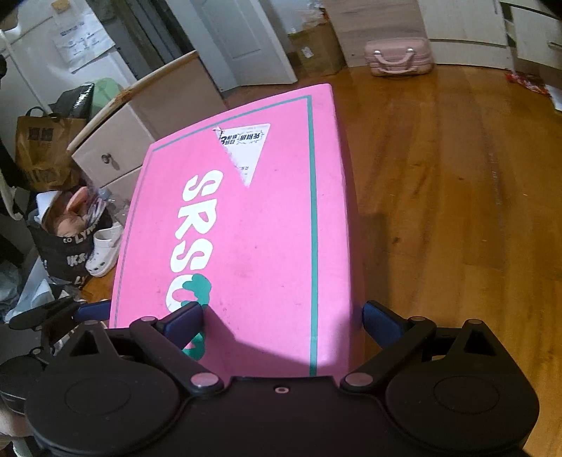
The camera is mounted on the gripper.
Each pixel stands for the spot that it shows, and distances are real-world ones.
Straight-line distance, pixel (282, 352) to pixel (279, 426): 7 cm.
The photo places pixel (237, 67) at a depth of 145 cm.
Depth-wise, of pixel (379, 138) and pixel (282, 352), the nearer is pixel (282, 352).
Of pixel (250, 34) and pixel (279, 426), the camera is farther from pixel (250, 34).
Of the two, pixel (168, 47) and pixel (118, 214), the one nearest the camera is pixel (118, 214).
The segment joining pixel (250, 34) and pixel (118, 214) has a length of 115 cm.
